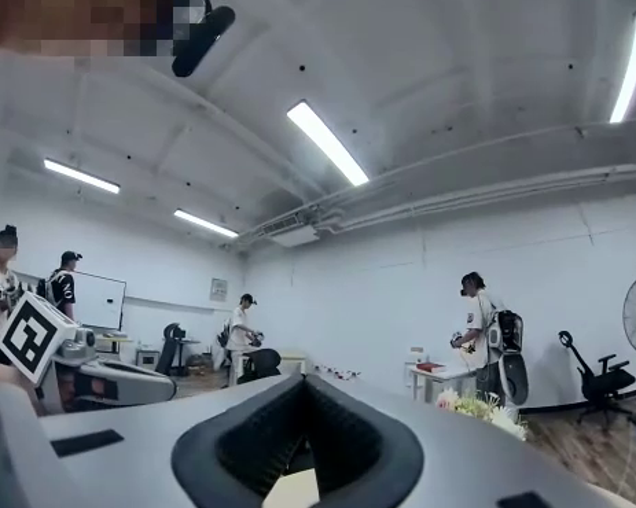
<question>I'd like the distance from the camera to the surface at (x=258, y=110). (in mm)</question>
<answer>2348 mm.</answer>
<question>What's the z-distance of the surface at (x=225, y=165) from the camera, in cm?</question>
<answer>I'd estimate 306.8 cm.</answer>
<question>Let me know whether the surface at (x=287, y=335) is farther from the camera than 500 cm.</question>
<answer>no</answer>
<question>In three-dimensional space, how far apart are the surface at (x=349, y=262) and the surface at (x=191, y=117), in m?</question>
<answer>Looks like 3.308 m.</answer>
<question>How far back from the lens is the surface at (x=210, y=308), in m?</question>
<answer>Around 4.639 m.</answer>
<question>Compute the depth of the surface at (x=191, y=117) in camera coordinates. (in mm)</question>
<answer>Roughly 2103 mm.</answer>
